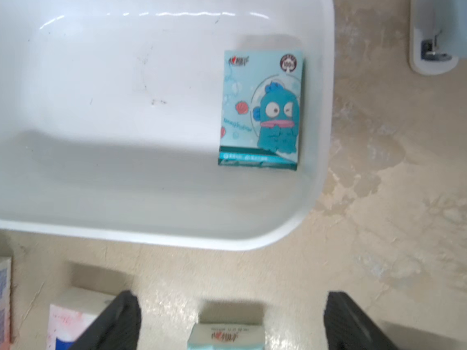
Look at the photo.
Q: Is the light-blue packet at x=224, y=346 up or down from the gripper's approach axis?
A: down
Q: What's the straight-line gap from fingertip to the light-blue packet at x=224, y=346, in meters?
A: 0.120 m
